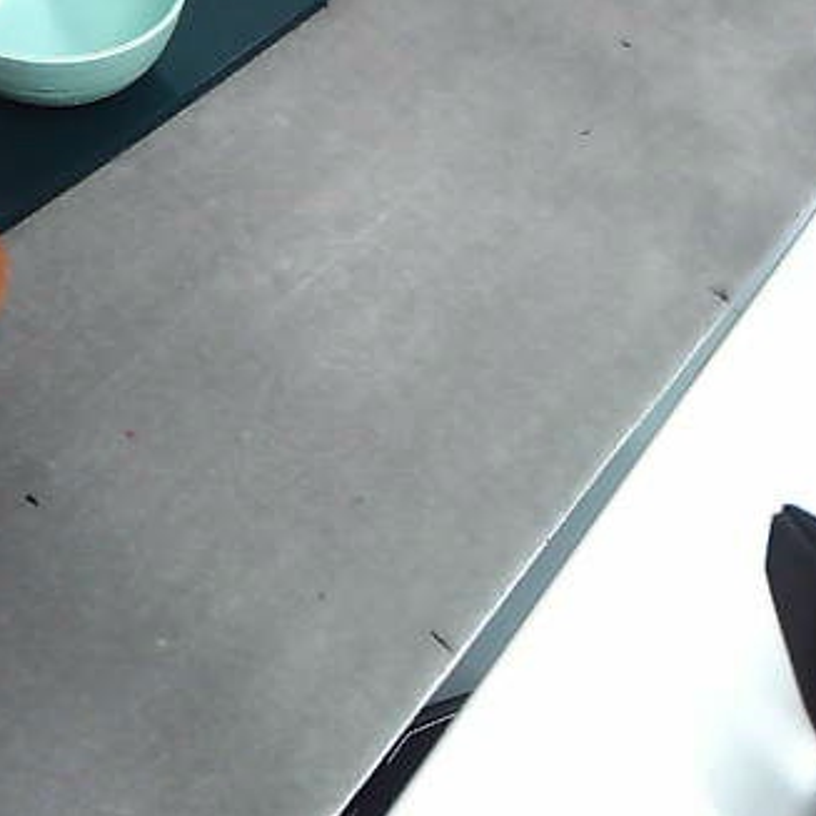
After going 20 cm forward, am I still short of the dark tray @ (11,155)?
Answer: yes
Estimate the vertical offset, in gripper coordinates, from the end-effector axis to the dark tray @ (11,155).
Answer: 5.6 cm down
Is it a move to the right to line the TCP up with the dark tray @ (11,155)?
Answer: no
